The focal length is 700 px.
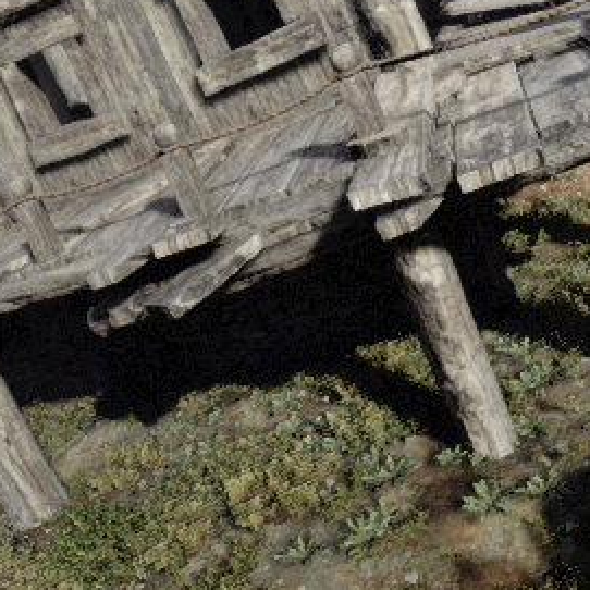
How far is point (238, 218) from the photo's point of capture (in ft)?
17.9

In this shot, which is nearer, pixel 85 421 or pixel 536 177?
pixel 536 177

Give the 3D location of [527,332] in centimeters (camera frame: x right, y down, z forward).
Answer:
(217, 35, 736)

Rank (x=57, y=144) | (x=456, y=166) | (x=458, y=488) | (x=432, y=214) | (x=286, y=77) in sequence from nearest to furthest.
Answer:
(x=456, y=166), (x=432, y=214), (x=458, y=488), (x=286, y=77), (x=57, y=144)

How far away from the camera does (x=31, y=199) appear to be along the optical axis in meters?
5.90

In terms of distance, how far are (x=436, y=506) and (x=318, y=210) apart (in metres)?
2.48

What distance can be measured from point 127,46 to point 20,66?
4.89 feet

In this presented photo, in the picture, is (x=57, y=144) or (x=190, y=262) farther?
(x=57, y=144)

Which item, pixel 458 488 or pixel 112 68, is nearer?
pixel 458 488

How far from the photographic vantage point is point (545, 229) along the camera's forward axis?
9059mm

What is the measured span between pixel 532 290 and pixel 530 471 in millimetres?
2710

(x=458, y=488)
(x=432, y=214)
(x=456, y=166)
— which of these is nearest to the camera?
(x=456, y=166)

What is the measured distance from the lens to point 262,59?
710 centimetres

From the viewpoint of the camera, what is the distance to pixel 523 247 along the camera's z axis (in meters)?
8.89

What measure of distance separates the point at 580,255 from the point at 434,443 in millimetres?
3083

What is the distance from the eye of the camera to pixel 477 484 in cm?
571

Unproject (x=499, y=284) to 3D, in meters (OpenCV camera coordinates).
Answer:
(2.01, -0.12, 7.72)

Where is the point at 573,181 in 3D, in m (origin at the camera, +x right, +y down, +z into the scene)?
(3.39, -1.45, 9.63)

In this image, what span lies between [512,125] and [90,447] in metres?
6.00

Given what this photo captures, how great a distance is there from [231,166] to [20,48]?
315 cm

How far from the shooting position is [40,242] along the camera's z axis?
5955 mm

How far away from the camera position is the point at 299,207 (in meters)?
5.33

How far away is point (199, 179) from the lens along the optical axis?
18.4ft
